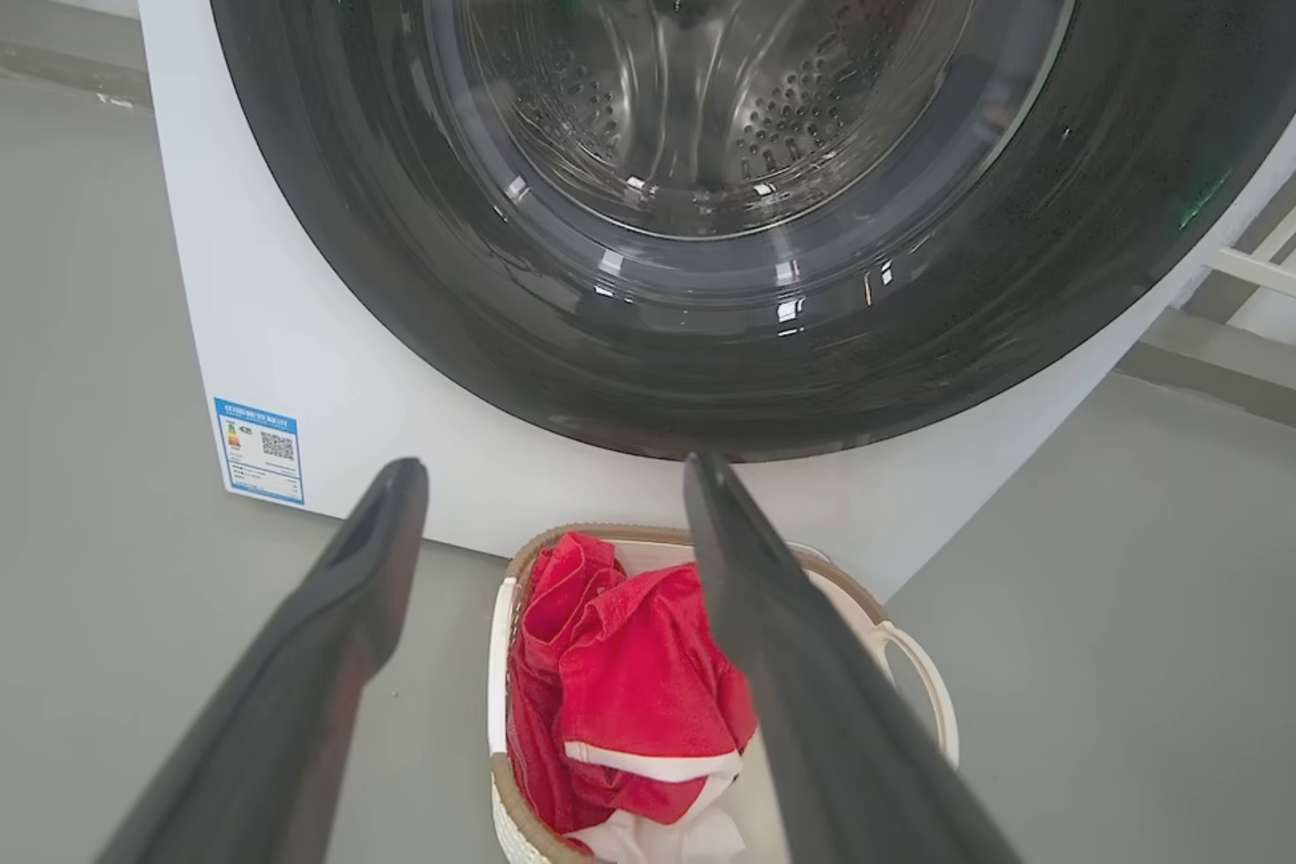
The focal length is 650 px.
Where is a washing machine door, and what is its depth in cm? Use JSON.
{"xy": [793, 358], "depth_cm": 40.4}
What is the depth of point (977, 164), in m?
0.347
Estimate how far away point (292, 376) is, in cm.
51.4
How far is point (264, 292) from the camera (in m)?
0.465
